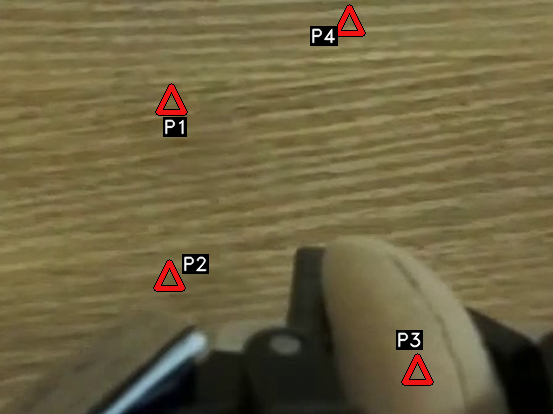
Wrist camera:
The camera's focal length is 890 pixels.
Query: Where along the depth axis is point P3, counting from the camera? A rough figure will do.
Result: 13 cm
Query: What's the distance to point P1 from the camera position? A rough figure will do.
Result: 19 cm
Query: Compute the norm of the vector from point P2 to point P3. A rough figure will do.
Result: 9 cm
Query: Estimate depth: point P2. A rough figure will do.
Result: 20 cm
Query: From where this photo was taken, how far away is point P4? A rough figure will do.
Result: 20 cm
